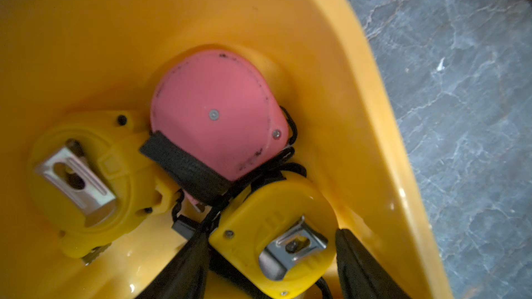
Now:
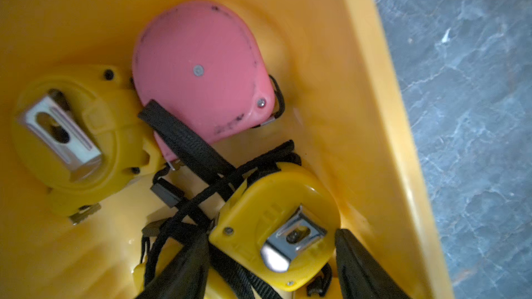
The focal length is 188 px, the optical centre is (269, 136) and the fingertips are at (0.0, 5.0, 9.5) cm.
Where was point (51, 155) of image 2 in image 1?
[67, 202]
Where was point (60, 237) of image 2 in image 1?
[71, 277]
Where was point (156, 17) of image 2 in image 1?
[168, 73]
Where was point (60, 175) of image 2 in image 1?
[75, 220]
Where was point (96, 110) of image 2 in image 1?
[111, 157]
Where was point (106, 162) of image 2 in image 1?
[120, 205]
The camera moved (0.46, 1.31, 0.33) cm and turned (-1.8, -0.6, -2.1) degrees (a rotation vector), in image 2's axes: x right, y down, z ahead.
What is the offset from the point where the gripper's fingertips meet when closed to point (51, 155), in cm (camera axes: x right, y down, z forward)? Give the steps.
Same point in image 1: (67, 202)
Lens distortion: small, but non-square pixels can throw off triangulation
Depth by eye ≈ 8.0 cm
Right of the camera = (x - centre x) * depth / focal length = (51 - 269) * 8.0 / 188 = -9.3 cm
Down from the camera = (y - centre y) * depth / focal length = (155 - 136) * 8.0 / 188 = 0.8 cm
Offset = (right, down, depth) - fingertips = (-9.3, 0.8, 8.0) - (0.0, 5.0, 9.5) = (-9.3, -4.2, -1.5) cm
Between the fingers? no
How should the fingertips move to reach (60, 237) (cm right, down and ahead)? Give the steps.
Same point in image 1: (71, 277)
Lens distortion: small, but non-square pixels can throw off triangulation
Depth by eye ≈ 9.7 cm
Right of the camera ≈ -10.8 cm
Down from the camera ≈ 4.9 cm
Offset = (right, down, depth) - fingertips = (-10.8, 4.9, 9.7) - (0.0, 5.0, 9.5) = (-10.8, -0.1, 0.2) cm
Between the fingers? no
